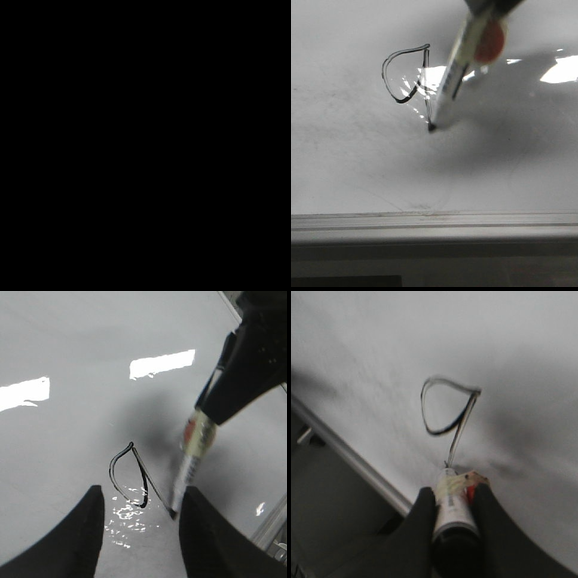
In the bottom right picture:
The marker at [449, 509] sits 0.091 meters from the camera.
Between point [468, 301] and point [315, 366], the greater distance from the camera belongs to point [315, 366].
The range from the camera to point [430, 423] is 0.204 meters.
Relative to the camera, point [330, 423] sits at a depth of 0.294 meters.
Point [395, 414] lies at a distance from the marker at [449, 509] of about 0.143 meters.
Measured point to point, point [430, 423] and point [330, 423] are 0.133 meters apart.
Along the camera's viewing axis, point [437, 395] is 0.190 meters out.
